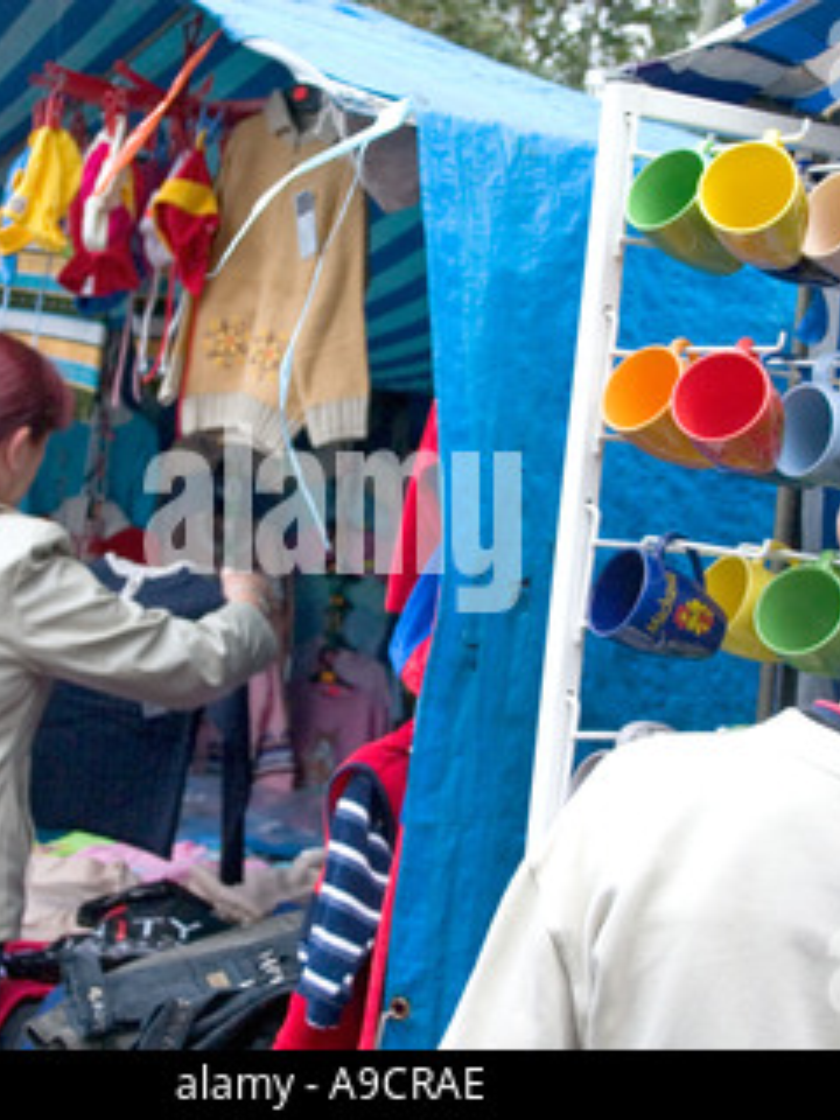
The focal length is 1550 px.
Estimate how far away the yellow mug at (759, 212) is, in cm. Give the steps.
Edges: (760, 138), (760, 270)
Real span ≈ 14.8 cm
Span in pixels = 270 - 138 = 132 px
Depth = focal length · real span / span in pixels = 1550 · 14.8 / 132 = 173.8 cm
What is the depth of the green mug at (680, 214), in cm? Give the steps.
Edges: (672, 149), (715, 275)
Real span ≈ 15.7 cm
Span in pixels = √((715 - 672)² + (275 - 149)²) = 133 px
Depth = focal length · real span / span in pixels = 1550 · 15.7 / 133 = 183.0 cm
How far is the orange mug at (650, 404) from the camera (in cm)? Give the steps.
Edges: (677, 340), (702, 469)
Real span ≈ 15.8 cm
Span in pixels = √((702 - 677)² + (469 - 340)²) = 131 px
Depth = focal length · real span / span in pixels = 1550 · 15.8 / 131 = 186.9 cm
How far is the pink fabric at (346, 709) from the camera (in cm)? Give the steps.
Edges: (324, 649), (324, 782)
Real span ≈ 36.3 cm
Span in pixels = 782 - 649 = 133 px
Depth = focal length · real span / span in pixels = 1550 · 36.3 / 133 = 423.0 cm
